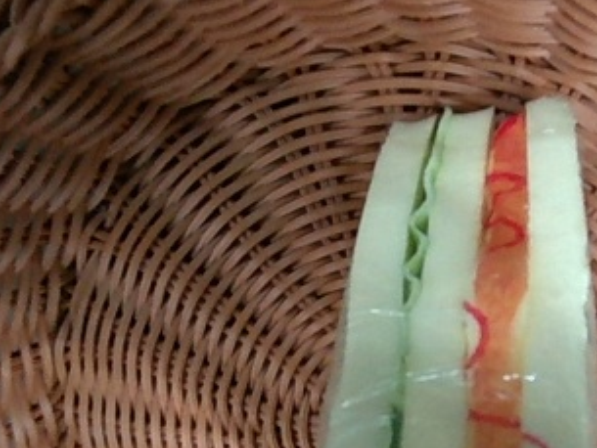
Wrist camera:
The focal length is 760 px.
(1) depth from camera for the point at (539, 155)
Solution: approx. 16.7 cm
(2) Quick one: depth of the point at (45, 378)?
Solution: approx. 24.4 cm
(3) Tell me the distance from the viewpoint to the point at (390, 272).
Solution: approx. 16.3 cm
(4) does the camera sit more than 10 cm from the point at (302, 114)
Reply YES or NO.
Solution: YES
